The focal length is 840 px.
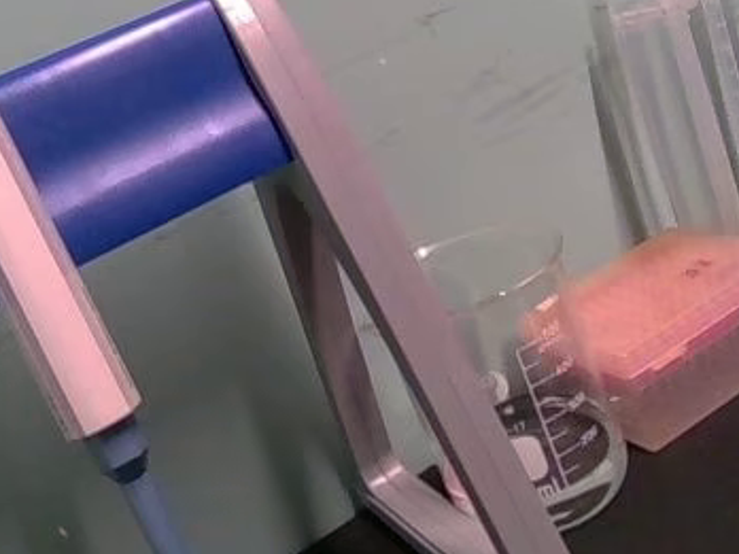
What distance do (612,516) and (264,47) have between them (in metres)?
0.294

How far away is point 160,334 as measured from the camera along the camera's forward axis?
0.448 metres

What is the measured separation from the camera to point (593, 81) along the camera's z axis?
1.820ft

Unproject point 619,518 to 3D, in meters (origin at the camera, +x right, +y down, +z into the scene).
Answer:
(0.122, 0.118, 0.431)

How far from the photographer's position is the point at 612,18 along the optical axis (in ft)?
1.802

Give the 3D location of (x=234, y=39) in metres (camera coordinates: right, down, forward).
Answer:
(-0.046, -0.081, 0.276)

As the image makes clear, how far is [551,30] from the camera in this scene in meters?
0.534

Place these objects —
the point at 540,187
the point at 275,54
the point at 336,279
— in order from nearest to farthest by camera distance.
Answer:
1. the point at 275,54
2. the point at 336,279
3. the point at 540,187

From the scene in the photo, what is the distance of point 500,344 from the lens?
41.5 centimetres

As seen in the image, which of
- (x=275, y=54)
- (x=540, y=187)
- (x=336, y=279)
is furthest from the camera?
(x=540, y=187)

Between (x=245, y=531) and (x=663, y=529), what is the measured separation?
0.222 meters

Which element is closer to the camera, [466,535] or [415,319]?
[415,319]

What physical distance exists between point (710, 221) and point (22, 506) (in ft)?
1.537

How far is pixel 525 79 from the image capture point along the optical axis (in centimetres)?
53.0

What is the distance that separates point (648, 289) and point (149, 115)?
1.115 feet

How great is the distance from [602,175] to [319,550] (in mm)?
300

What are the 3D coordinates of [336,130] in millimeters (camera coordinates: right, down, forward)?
(-12, -52, 293)

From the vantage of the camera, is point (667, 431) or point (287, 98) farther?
point (667, 431)

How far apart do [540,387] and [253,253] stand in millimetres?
166

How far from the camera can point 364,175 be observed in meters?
0.300

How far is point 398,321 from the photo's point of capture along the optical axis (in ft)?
1.022

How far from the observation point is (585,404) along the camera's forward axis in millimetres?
439

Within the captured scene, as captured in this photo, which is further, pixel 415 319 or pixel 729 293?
pixel 729 293
